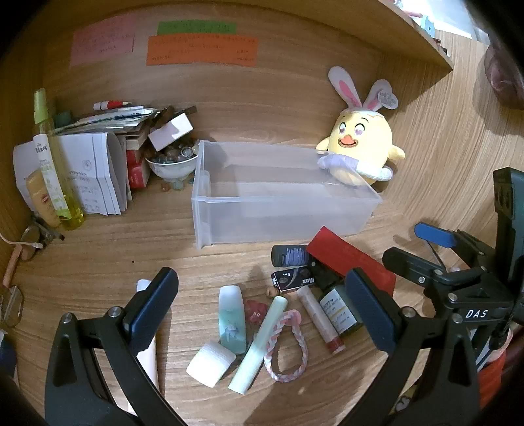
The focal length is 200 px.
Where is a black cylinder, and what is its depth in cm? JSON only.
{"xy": [290, 256], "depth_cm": 22.2}
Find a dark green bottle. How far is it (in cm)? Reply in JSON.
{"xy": [339, 313], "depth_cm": 16.5}
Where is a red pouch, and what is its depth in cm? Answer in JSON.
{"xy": [352, 257], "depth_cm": 22.3}
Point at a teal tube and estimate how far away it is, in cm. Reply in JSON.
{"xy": [233, 319], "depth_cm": 16.6}
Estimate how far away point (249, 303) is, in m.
0.191
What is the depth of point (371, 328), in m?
0.070
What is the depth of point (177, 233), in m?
0.254
